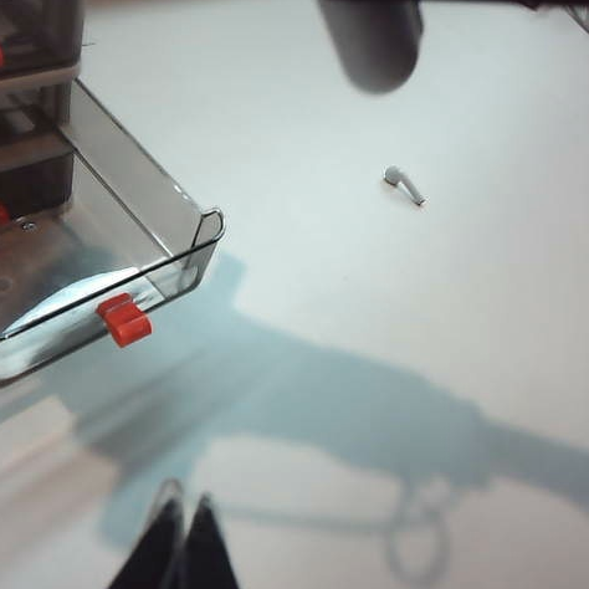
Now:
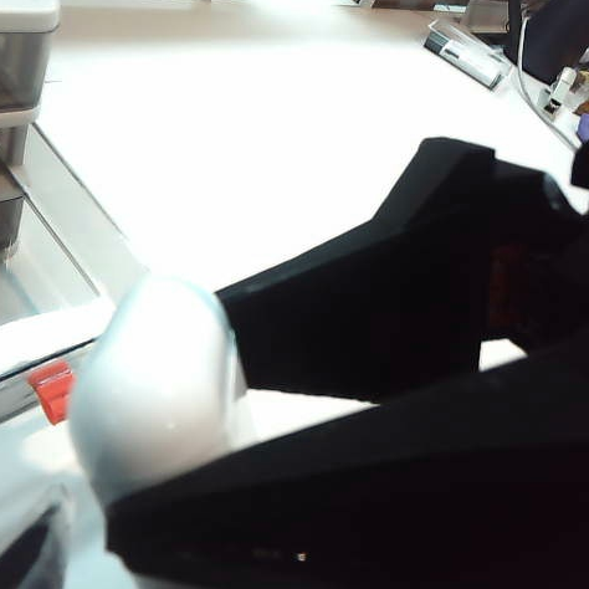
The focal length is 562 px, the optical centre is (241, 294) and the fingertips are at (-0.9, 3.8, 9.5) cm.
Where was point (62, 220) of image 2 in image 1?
[112, 171]
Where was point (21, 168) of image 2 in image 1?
[69, 124]
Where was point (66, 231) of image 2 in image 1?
[116, 181]
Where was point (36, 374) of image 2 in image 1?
[102, 304]
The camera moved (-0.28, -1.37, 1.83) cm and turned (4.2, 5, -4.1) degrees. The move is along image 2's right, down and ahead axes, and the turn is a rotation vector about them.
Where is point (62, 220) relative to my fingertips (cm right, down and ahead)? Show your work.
Same point in image 1: (112, 171)
Lens distortion: small
With the camera's turn undone = (112, 171) rotated by (-4.2, -5, 4.1) degrees = (69, 200)
Shift in y = 200 − 220 = -20 px
Pixels from centre = 200 − 294 = -94 px
Depth = (focal length × move down − pixels from centre × move ahead) / shift = (562 × (-1.37) − (-94) × 1.83) / (-20) = (-769.94 − (-172.02)) / (-20) = -597.92 / (-20) = 29.9 cm
Right of the camera = (x − centre x) × depth / focal length = (62 − 241) × 29.9 / 562 = -9.5 cm
Down from the camera = (y − centre y) × depth / focal length = (220 − 294) × 29.9 / 562 = -3.9 cm
From the fingertips = (right, down, depth) − fingertips = (-9.5, -3.9, 29.9) − (-0.9, 3.8, 9.5) = (-8.6, -7.7, 20.4) cm
Between the fingers? no
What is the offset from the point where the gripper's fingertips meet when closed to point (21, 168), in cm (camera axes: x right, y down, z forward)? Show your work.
Same point in image 1: (69, 124)
Lens distortion: small, but there's too little parallax to triangulate reliably
Depth by eye ≈ 30.6 cm
Right of the camera = (x − centre x) × depth / focal length = (21 − 241) × 30.6 / 562 = -12.0 cm
Down from the camera = (y − centre y) × depth / focal length = (168 − 294) × 30.6 / 562 = -6.9 cm
From the fingertips = (right, down, depth) − fingertips = (-12.0, -6.9, 30.6) − (-0.9, 3.8, 9.5) = (-11.1, -10.7, 21.1) cm
Between the fingers? no
